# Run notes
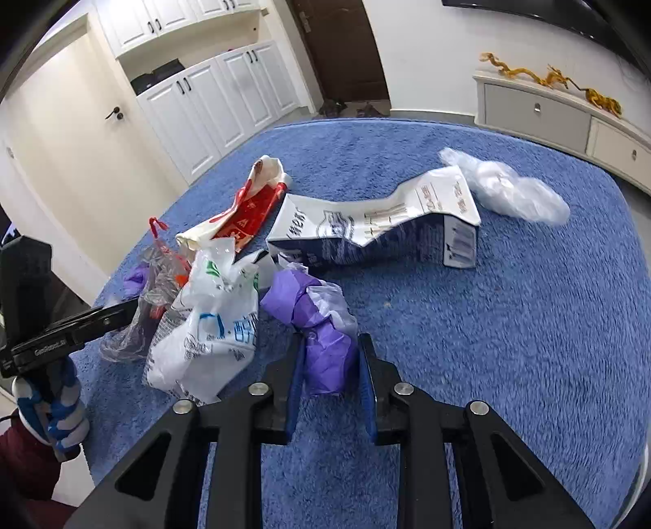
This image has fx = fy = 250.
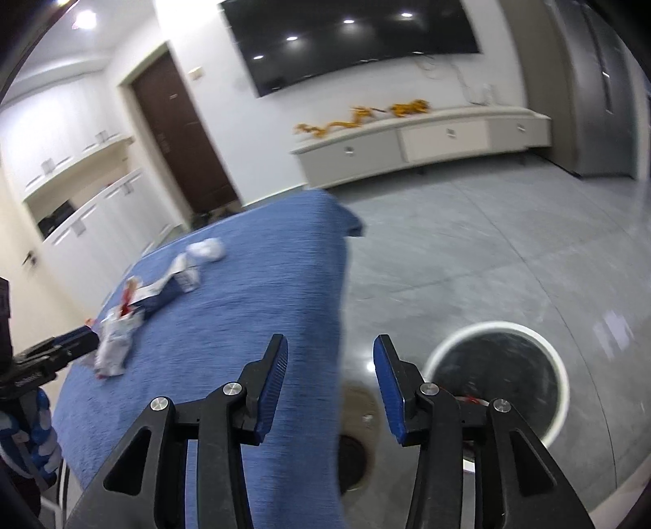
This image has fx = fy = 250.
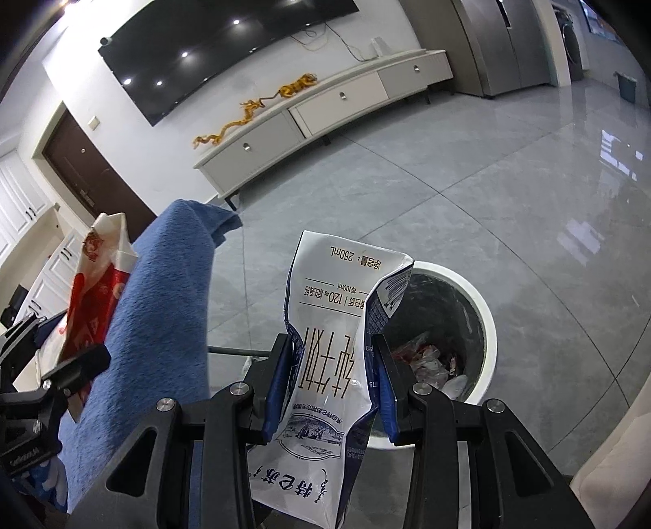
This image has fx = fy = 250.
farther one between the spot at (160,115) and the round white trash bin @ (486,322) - the spot at (160,115)
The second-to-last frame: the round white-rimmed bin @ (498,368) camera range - 0.36 metres
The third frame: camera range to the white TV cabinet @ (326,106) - 1.20 metres
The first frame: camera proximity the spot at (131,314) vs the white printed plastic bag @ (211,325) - the white printed plastic bag @ (211,325)
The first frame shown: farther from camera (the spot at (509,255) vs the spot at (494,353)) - the spot at (509,255)
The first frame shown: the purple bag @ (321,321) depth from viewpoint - 0.11 metres
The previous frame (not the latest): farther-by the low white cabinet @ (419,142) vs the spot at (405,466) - 0.83 metres
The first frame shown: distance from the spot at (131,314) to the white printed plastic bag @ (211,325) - 0.10 metres
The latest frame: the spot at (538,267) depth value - 0.46 metres
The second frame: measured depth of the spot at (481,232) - 0.90 metres
